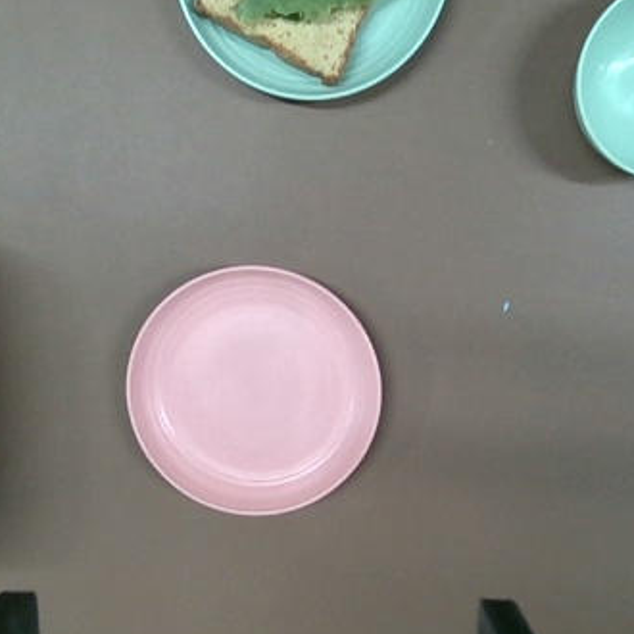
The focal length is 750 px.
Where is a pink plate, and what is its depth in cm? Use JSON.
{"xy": [254, 373], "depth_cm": 59.9}
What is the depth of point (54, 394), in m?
0.61
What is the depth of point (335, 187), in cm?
57.3
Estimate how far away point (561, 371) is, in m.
0.59
